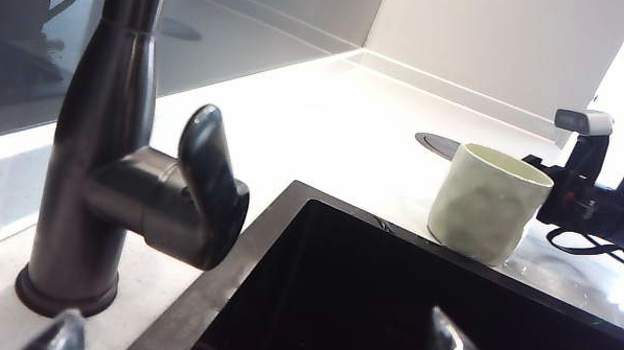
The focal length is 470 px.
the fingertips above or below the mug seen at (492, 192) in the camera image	Below
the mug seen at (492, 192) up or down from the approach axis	Down
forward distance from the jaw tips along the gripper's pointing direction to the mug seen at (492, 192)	29 cm
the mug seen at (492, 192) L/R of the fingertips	Right
